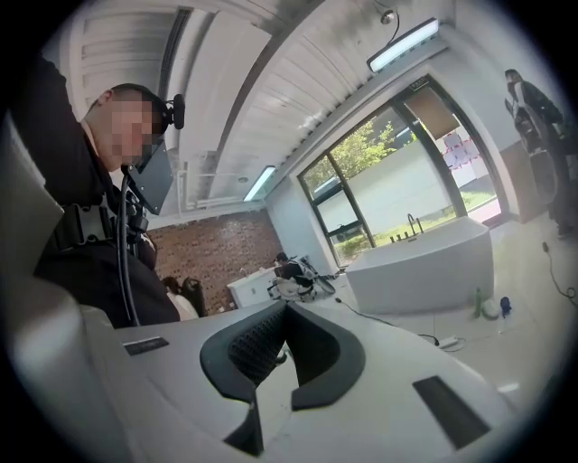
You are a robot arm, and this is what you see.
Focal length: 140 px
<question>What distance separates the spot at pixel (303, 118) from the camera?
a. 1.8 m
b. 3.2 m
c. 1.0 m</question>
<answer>b</answer>
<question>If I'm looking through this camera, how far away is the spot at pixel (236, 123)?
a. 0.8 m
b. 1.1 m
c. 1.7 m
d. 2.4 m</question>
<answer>d</answer>
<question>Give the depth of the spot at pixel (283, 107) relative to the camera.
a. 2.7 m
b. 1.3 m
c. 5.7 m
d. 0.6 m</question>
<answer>a</answer>
